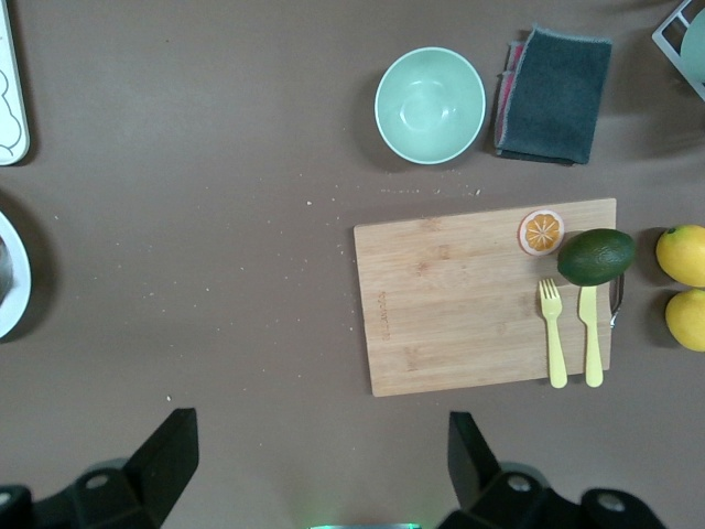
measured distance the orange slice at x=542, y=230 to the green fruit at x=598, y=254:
3 inches
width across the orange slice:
2 inches
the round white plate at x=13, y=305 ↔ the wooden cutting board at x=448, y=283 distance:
22 inches
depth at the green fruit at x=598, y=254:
19 inches
